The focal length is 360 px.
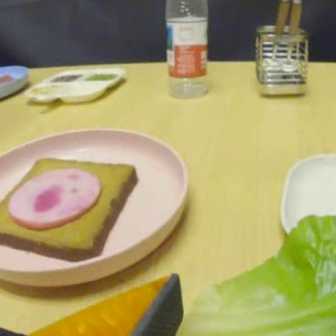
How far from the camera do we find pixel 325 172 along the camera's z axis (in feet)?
0.930

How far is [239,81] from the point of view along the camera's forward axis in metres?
0.583

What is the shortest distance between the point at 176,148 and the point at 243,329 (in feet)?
0.835

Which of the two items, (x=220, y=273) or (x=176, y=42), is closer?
(x=220, y=273)

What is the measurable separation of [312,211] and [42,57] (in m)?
0.884

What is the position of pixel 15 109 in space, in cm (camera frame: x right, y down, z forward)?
(-27.5, -10.2, 57.0)

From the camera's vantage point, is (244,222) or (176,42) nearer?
(244,222)

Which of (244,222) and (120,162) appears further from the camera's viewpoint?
(120,162)

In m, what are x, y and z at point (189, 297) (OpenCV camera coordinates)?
(0.008, 0.088, 0.199)

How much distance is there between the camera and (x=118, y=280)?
22.0 centimetres

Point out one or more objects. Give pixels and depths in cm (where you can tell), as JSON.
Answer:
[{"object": "wooden table", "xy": [250, 132], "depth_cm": 39.6}, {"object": "round pink ham slice", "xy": [53, 197], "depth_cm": 27.4}, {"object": "small white dish", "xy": [77, 83], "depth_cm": 59.8}, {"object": "green lettuce leaf", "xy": [293, 307], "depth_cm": 16.2}, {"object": "pink plate", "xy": [146, 215], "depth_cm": 26.9}, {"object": "water bottle", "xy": [185, 33]}]

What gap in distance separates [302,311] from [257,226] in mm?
99

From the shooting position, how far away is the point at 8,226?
0.832 ft

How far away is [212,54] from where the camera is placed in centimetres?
82.1

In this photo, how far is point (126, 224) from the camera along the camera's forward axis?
0.263 meters

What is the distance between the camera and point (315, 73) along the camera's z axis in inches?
23.03

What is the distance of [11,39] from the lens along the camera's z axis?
881 millimetres

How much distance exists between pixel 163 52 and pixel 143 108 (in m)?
0.405
